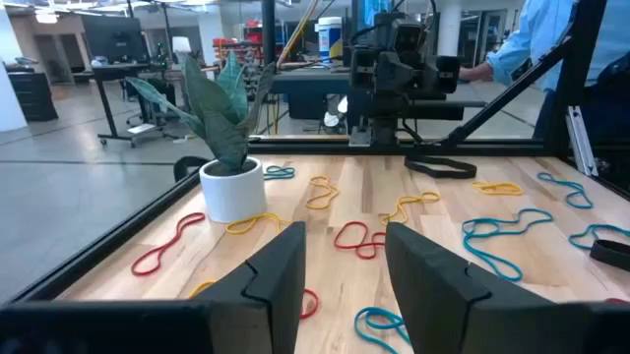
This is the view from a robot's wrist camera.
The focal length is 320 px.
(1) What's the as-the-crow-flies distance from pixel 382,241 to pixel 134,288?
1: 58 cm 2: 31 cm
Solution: 2
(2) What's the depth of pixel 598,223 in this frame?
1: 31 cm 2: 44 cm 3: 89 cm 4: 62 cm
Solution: 2
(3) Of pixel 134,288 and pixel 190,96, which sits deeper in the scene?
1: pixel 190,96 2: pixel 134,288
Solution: 1
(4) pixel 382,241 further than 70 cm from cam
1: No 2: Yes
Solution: 1
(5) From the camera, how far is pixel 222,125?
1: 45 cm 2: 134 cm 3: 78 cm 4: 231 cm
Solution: 1
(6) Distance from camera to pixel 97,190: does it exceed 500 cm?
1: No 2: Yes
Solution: 1
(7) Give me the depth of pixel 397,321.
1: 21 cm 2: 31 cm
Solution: 2
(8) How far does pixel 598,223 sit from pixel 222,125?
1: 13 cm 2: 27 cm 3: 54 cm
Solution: 3
